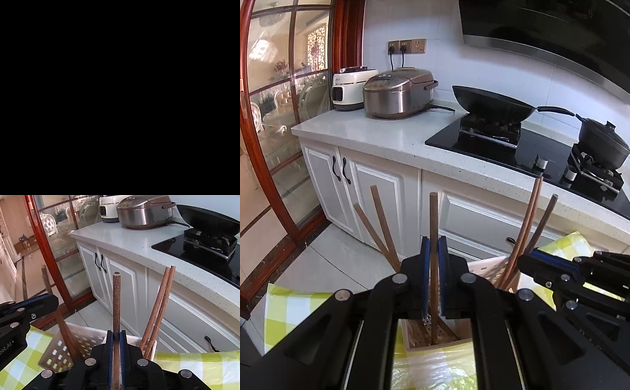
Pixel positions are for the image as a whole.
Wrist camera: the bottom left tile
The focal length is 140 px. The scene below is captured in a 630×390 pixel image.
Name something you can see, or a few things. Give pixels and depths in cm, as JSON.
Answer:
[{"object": "white perforated utensil basket", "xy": [61, 350], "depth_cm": 19.3}, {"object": "yellow-checked cloth", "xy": [216, 369], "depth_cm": 22.7}]

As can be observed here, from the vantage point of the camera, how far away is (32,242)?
424.7cm

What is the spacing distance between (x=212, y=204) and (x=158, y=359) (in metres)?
0.877

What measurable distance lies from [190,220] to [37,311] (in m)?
0.570

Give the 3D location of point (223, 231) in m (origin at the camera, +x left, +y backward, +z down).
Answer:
(-0.368, -0.356, -0.225)

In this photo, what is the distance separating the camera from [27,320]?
90 millimetres

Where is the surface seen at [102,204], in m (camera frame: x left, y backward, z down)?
(0.126, -0.907, -0.683)

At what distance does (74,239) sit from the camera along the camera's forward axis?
1207mm

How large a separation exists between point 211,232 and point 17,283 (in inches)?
122.34

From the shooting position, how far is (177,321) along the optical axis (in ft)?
1.709

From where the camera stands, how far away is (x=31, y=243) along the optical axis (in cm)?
423.7

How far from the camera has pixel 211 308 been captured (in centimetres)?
34.8

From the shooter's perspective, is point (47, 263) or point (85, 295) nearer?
point (47, 263)

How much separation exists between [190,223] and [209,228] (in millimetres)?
91

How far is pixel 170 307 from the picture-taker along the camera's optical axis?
0.518 meters

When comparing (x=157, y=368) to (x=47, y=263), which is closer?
(x=157, y=368)

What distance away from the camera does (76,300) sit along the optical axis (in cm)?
148.9

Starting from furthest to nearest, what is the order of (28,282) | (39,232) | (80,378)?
(28,282) → (39,232) → (80,378)
